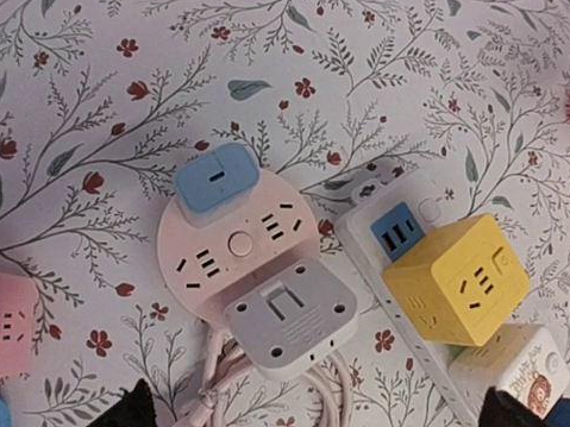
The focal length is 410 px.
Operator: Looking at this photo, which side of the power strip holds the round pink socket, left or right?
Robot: left
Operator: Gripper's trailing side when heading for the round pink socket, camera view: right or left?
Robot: right
